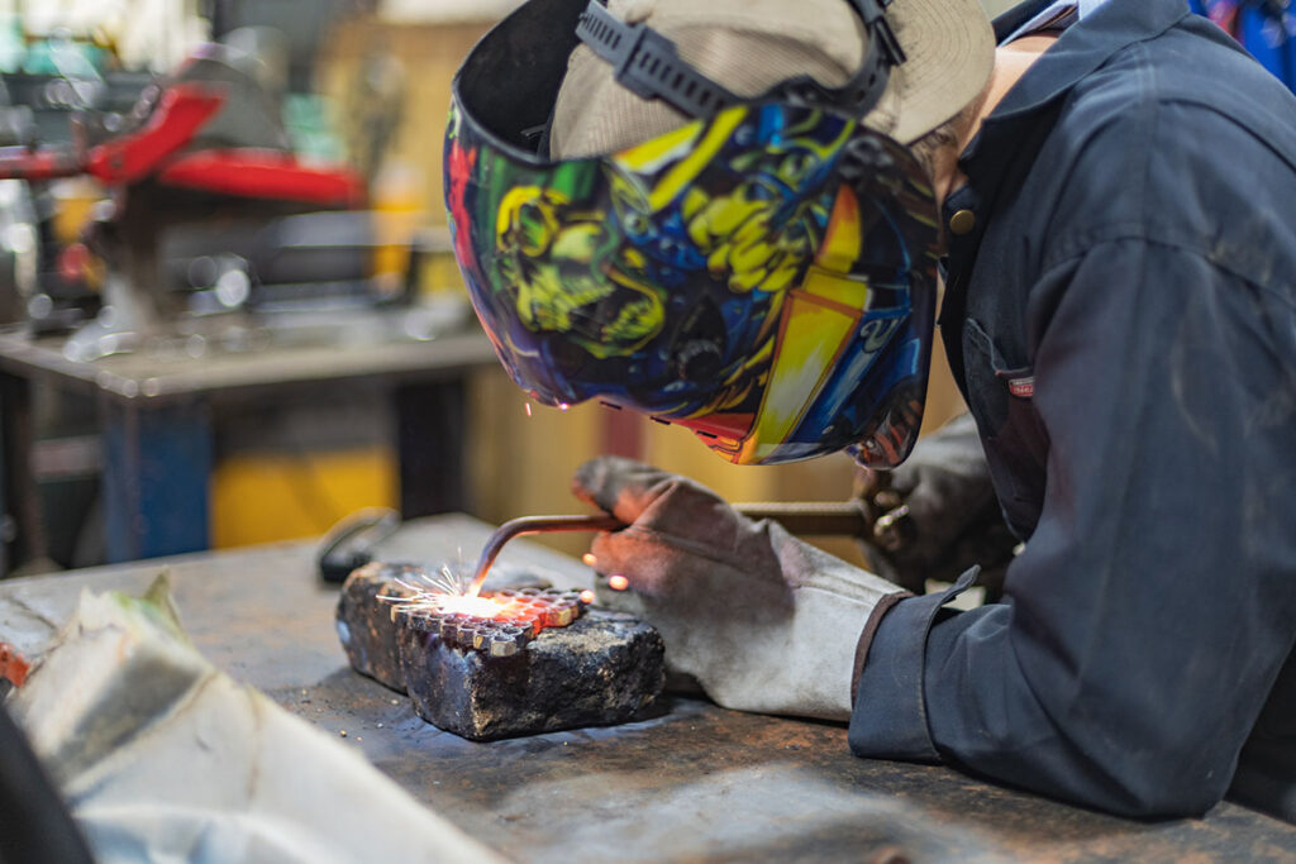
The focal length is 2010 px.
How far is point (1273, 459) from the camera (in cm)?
109.4
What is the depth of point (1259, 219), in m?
1.087
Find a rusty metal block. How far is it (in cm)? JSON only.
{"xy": [500, 659], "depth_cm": 121.8}
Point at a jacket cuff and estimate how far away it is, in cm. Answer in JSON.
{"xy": [897, 679], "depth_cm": 119.8}
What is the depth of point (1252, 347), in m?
1.087
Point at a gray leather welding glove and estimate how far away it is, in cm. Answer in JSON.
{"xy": [732, 593], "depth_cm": 129.2}
